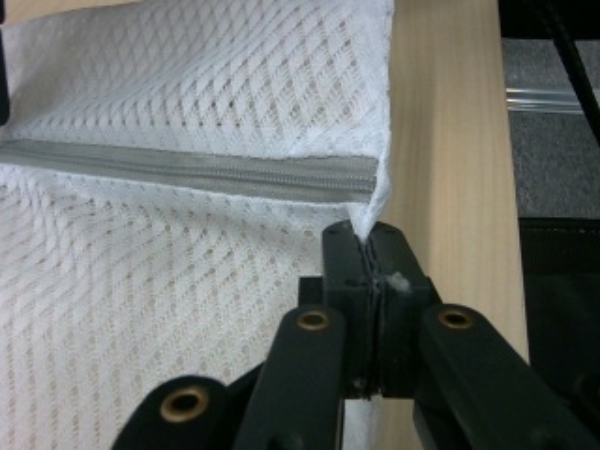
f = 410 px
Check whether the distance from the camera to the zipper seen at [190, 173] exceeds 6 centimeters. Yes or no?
yes

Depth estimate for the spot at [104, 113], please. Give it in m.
0.164 meters

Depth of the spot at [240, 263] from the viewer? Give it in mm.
126 millimeters

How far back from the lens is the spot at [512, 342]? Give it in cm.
11.9 centimeters

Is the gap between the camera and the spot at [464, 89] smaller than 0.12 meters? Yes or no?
no

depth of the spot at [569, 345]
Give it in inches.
6.7 inches

